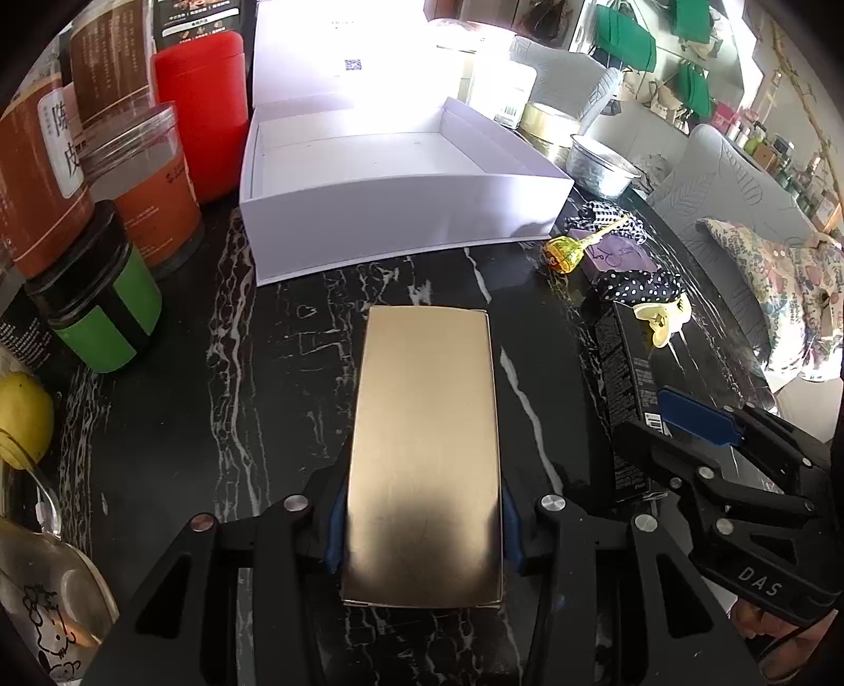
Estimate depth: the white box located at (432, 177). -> Approximately 15.9 centimeters
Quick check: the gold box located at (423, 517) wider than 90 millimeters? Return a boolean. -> False
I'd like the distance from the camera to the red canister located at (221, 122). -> Approximately 16.8 centimeters
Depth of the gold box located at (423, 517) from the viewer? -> Approximately 8.1 centimeters
